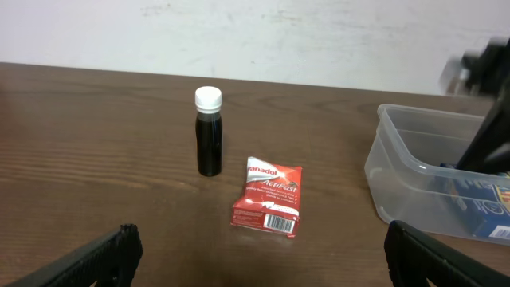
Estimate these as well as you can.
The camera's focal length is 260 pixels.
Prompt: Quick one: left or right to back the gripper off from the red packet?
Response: left

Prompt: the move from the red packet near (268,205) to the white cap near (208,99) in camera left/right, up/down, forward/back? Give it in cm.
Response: left by 6.5 cm, up by 11.3 cm, forward by 1.9 cm

